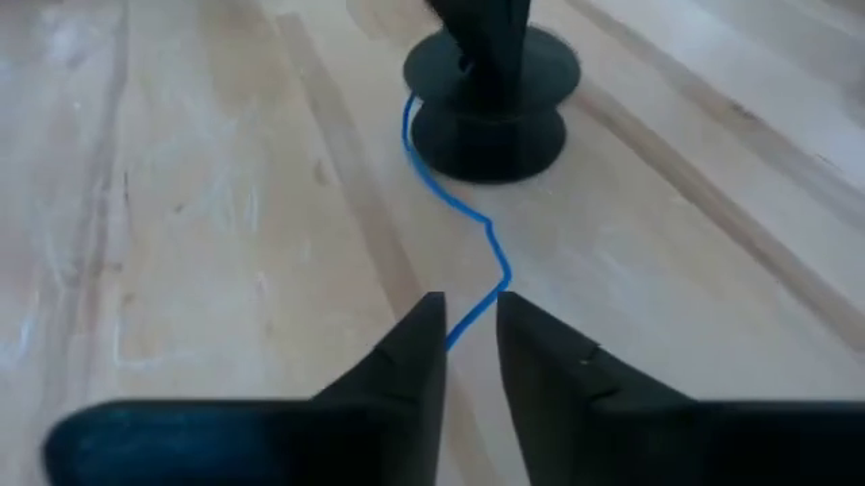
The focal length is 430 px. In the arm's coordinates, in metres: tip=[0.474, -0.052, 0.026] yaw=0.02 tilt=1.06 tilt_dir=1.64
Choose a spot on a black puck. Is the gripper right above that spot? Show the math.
Black puck: pixel (487, 93)
Where the gripper would land: (476, 357)
Offset right in the picture ≈ 0.010 m
Offset up in the picture ≈ 0.083 m
Picture right, in the arm's axes = (cos(yaw), sin(yaw)) = (cos(0.02), sin(0.02)) = (1.000, 0.020)
Picture up, in the arm's axes = (-sin(yaw), cos(yaw)) = (-0.020, 1.000)
Move = offset right × picture right + offset up × picture up = 0.010 × (1.000, 0.020) + 0.083 × (-0.020, 1.000) = (0.008, 0.083) m
New position = tip + move = (0.474, -0.052) + (0.008, 0.083) = (0.482, 0.031) m
Length of the move = √(0.008² + 0.083²) = 0.083 m
Lined up (within 0.02 m)? 0.083 ≥ 0.02, so no
